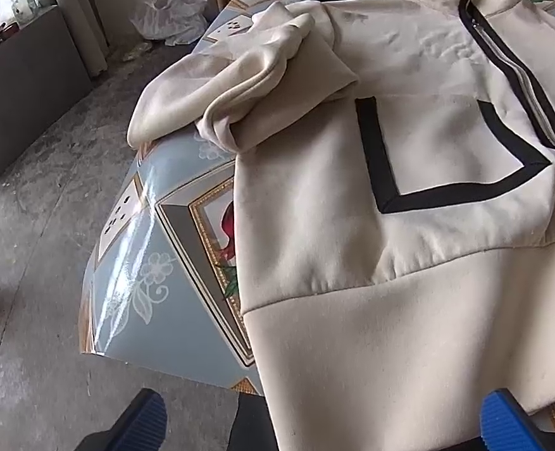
Operator: From where this photo was taken, how far away is the spot at [524, 234] (centimeters)? Round it. Return JSON.
Robot: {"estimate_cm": 17}
Operator: From where this photo was taken, how far away is the spot at [122, 163] (centimeters)? Round it. Return JSON.
Robot: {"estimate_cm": 103}
Operator: From where this photo was taken, how far away is the spot at [350, 188] (centimeters)? Round it. Return JSON.
Robot: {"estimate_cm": 23}
Operator: From where this photo was taken, how far away is the spot at [39, 167] (centimeters)? Round it. Return JSON.
Robot: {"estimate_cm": 110}
